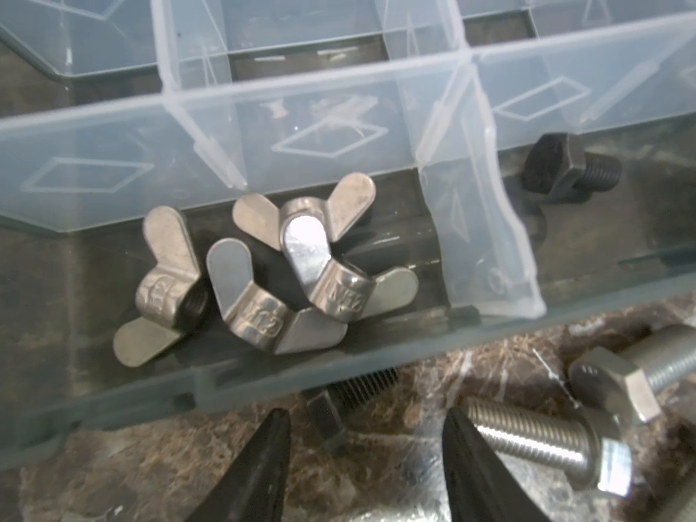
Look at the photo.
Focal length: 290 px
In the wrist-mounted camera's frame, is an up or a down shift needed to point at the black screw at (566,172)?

up

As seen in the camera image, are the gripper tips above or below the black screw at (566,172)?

below

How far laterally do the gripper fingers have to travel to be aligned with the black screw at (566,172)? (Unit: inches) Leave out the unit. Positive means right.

+3.0

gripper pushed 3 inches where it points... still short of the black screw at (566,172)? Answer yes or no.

no

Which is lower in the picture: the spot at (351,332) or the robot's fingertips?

the robot's fingertips

